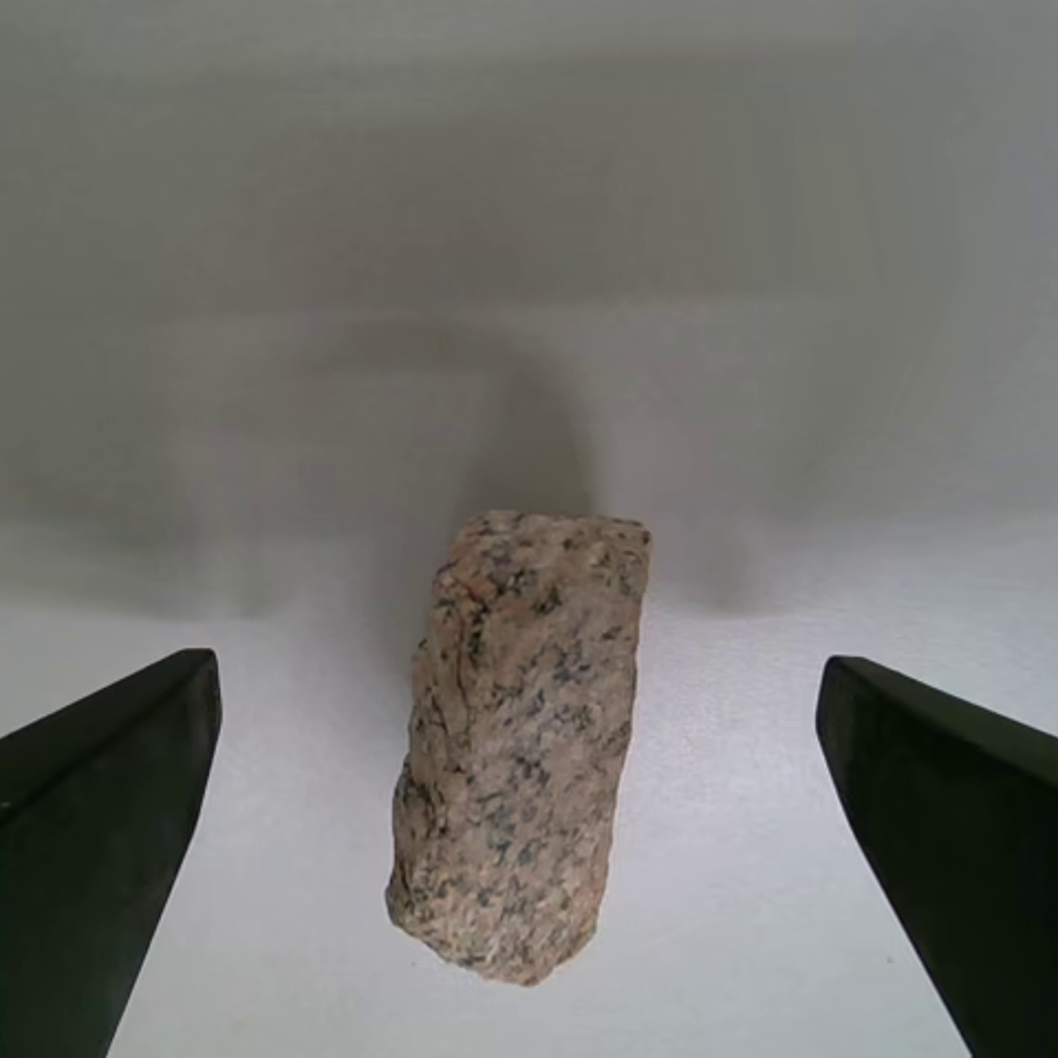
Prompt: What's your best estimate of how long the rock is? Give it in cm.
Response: 5.4 cm

